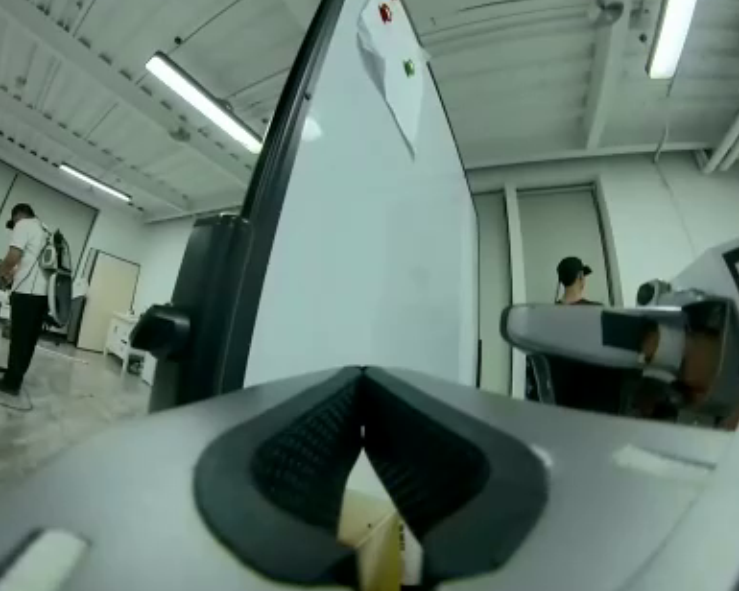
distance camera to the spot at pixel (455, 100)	177 cm
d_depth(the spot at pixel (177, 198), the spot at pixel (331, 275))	358 cm
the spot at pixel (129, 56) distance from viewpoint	135 cm
